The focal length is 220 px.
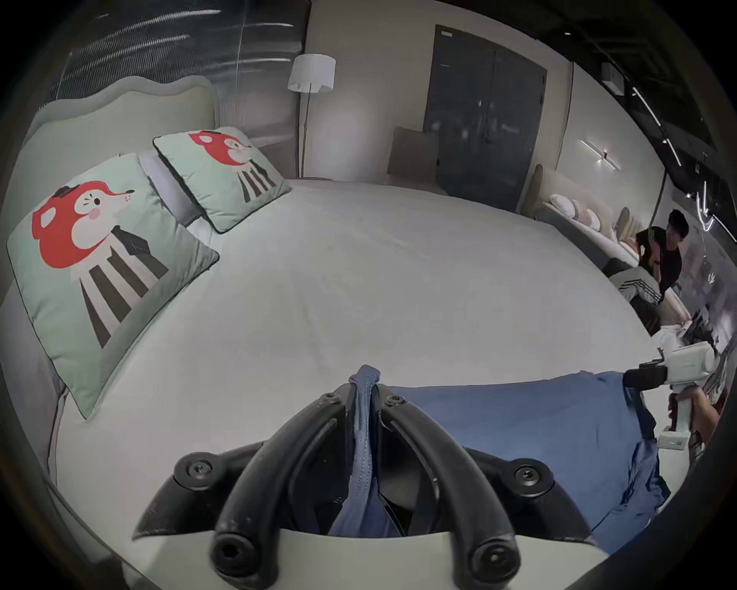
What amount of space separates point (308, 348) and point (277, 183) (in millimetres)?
686

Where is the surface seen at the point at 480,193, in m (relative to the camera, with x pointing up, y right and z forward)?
(1.265, 1.386, 2.319)

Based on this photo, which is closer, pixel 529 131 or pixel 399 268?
pixel 399 268

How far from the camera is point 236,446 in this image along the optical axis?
0.158 m

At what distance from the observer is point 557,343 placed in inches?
11.61

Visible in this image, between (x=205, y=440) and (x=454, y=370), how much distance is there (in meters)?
0.305

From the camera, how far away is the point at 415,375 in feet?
0.811

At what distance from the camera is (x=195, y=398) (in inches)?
7.24

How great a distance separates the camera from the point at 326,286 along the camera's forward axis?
14.03 inches

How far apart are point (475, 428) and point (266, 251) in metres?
0.470

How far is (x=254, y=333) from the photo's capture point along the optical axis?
0.269 m

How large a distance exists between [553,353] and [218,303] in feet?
1.864

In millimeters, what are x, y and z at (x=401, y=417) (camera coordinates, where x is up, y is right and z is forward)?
(-48, 13, 76)

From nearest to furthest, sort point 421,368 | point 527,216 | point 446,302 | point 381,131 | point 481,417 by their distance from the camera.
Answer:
1. point 481,417
2. point 421,368
3. point 446,302
4. point 381,131
5. point 527,216

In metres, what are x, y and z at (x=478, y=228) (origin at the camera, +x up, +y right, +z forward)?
(0.222, 0.367, 0.654)

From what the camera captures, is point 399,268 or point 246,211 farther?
point 246,211

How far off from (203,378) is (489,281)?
0.523 metres

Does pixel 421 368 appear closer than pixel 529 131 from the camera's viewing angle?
Yes

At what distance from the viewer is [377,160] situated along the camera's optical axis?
83.83 inches

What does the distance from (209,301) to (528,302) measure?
0.606m

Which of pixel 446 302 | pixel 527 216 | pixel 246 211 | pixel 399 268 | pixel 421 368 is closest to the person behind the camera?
pixel 421 368

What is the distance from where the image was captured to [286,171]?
1.911 metres

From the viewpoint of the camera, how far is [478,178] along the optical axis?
2200 millimetres
